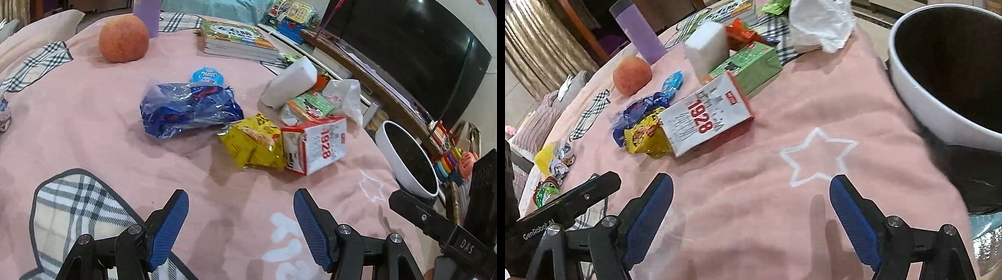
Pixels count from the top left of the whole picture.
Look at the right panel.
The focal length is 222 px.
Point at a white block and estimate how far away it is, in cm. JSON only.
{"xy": [707, 48], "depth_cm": 24.0}
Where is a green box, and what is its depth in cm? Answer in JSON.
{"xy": [751, 66], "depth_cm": 23.5}
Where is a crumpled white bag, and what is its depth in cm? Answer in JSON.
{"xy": [821, 21], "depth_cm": 22.0}
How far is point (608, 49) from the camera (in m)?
2.815
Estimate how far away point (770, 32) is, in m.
0.333
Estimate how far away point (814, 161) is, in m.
0.156
